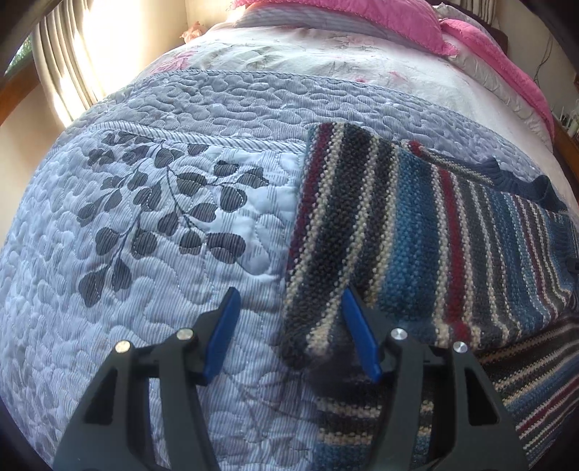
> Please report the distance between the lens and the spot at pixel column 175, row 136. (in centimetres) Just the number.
18.0
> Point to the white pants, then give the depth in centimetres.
not in view
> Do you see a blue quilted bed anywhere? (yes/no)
yes
